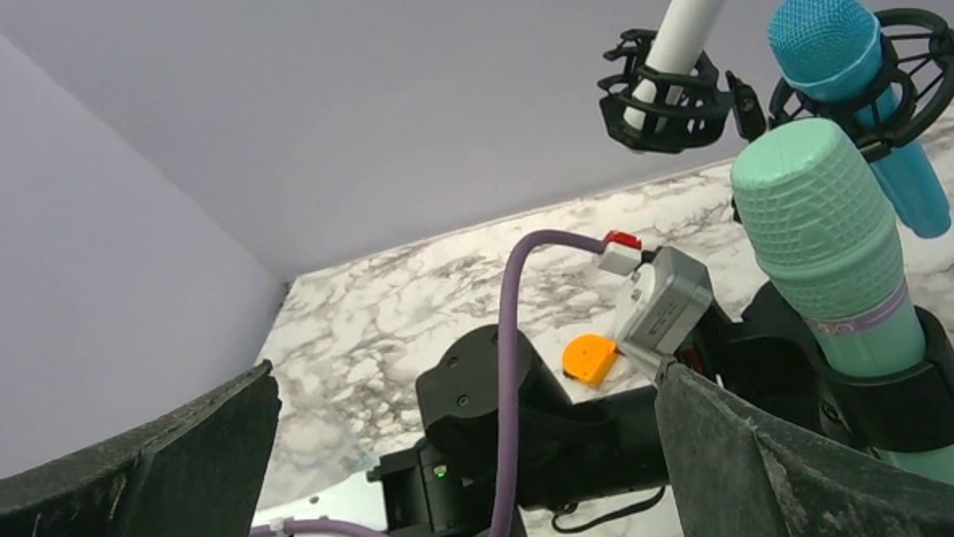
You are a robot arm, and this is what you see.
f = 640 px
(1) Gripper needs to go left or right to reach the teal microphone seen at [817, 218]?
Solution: right
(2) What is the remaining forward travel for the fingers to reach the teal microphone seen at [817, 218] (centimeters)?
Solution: 6.2 centimeters
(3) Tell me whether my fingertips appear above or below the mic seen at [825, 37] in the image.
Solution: below
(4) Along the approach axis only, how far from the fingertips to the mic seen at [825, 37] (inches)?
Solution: 8.5 inches
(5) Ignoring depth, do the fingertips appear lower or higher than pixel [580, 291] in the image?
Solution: lower
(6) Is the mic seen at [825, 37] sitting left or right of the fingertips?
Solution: right
